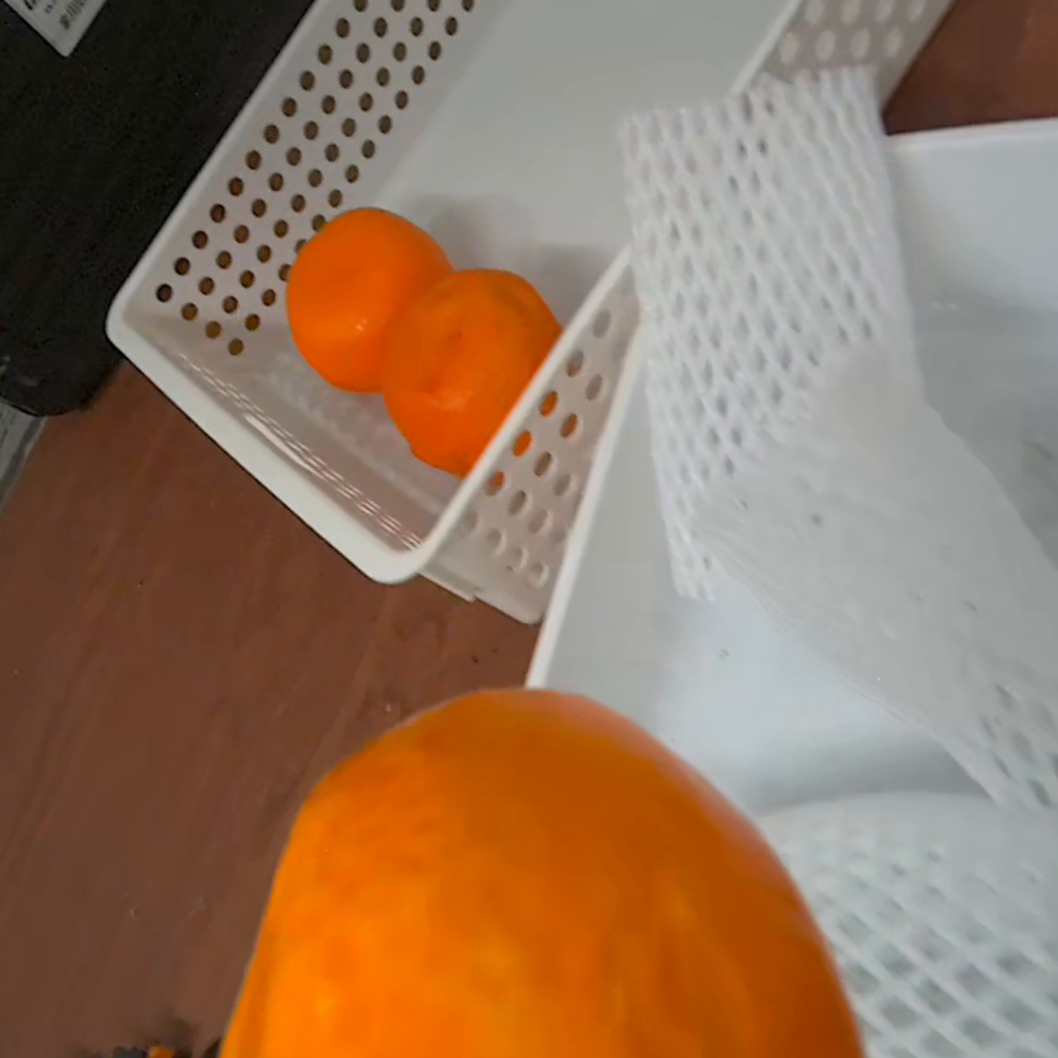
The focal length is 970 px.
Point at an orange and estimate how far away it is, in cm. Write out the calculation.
Location: (365, 263)
Endpoints: (311, 364), (401, 216)
Size in the image = √((401 - 311)² + (364 - 216)²) = 173 px
Real size ≈ 7.0 cm
Distance from the camera = focal length · real size / size in the image = 970 · 7.0 / 173 = 39.2 cm
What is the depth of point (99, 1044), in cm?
40.1
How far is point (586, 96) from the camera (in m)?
0.448
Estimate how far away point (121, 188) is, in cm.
55.6
